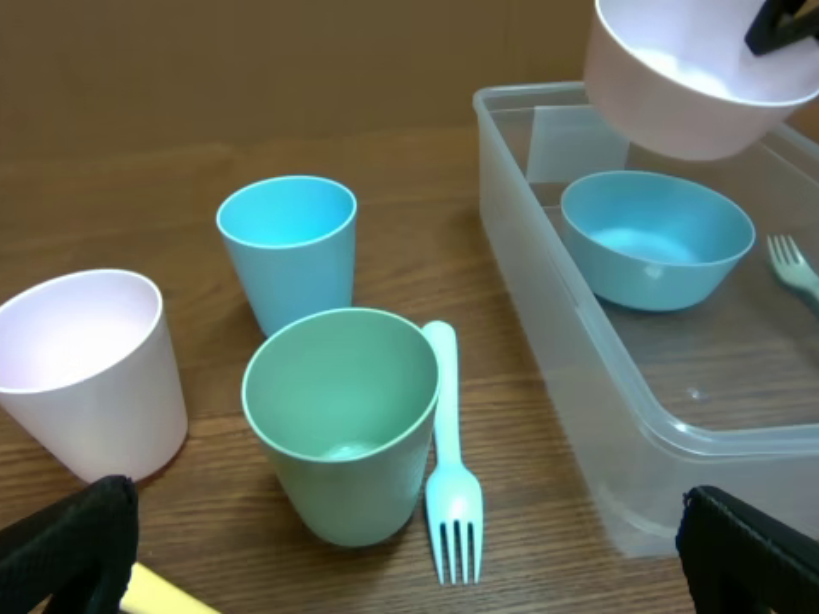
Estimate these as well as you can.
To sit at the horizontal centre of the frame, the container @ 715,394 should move left.
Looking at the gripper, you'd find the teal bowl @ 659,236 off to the right in this shot.
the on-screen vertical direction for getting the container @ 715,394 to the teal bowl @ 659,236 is up
